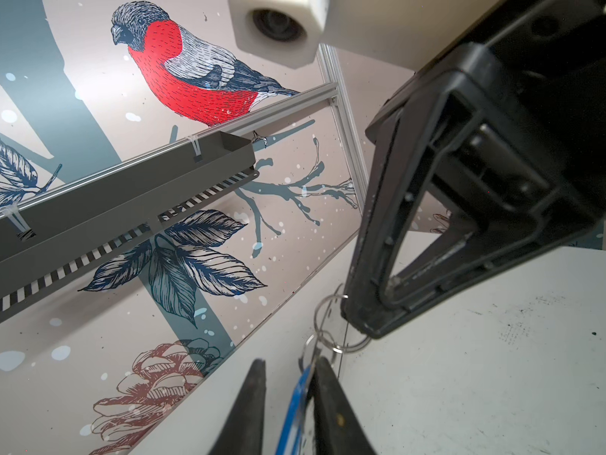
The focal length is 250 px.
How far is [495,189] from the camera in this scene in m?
0.089

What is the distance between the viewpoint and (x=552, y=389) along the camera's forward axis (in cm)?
33.7

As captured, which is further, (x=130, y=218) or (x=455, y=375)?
(x=455, y=375)

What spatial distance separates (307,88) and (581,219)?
0.727 m

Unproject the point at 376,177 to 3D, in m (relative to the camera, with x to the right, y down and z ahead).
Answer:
(0.029, -0.019, 0.104)

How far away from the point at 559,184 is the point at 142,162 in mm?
495

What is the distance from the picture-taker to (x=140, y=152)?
0.469 metres

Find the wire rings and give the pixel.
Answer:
(331, 327)

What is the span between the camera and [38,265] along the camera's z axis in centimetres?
27.0

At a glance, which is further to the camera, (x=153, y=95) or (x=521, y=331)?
(x=153, y=95)

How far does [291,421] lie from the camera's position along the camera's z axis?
9.7 centimetres

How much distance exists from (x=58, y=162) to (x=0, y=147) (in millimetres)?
66

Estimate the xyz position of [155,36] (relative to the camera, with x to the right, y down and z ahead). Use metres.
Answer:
(-0.287, -0.345, 0.471)

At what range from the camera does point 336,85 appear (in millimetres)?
727

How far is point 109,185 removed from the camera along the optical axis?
0.394m

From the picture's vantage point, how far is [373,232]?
0.093 meters

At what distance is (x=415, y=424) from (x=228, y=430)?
38.4 centimetres
